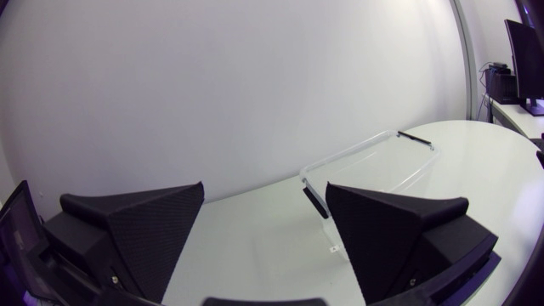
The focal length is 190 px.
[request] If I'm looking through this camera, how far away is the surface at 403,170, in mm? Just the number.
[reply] 411
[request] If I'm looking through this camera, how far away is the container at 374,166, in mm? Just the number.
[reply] 443
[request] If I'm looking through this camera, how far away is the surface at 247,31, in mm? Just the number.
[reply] 566
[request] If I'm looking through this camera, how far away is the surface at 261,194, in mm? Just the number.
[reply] 685
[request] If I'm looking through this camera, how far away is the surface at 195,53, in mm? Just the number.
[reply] 566
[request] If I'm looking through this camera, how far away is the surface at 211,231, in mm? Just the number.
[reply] 552
